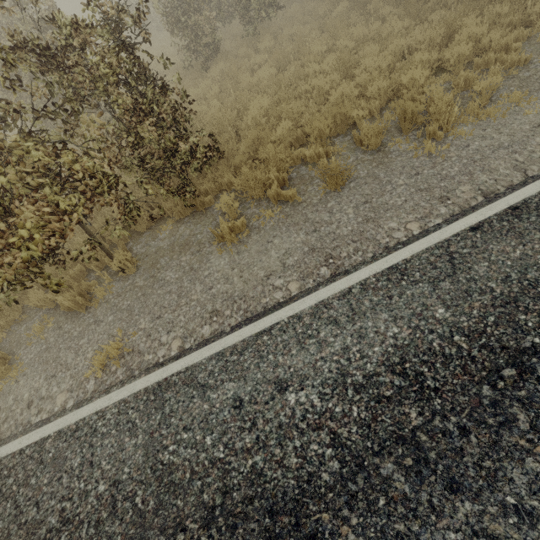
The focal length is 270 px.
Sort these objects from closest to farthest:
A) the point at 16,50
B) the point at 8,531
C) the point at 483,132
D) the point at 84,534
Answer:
the point at 84,534 < the point at 8,531 < the point at 16,50 < the point at 483,132

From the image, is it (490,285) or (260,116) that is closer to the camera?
(490,285)

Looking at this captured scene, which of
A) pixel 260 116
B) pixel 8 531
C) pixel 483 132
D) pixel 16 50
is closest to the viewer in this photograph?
pixel 8 531

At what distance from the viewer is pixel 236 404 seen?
3131 millimetres

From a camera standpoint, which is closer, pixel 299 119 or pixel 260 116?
pixel 299 119

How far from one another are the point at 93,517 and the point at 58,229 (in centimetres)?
326

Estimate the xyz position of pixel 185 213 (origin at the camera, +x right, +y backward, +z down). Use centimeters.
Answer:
(-188, -600, -125)

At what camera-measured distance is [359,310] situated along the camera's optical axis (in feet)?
11.0

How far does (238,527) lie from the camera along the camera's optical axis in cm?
246

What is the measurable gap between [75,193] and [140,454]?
372 cm

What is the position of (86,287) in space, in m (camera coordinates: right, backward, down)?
(-3.67, -5.39, 0.35)

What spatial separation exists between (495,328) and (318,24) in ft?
42.3

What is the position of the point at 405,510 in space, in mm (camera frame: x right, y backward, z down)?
(1102, -2197, 1954)

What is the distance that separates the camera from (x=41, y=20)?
25.5ft

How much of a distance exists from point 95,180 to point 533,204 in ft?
19.4

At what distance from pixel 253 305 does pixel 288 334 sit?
81 cm

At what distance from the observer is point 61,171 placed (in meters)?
4.20

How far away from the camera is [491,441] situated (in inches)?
89.7

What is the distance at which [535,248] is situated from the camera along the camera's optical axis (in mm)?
3117

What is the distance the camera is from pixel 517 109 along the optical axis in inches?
187

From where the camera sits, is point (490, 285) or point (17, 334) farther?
point (17, 334)

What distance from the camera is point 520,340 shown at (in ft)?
8.65

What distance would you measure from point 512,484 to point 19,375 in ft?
22.3
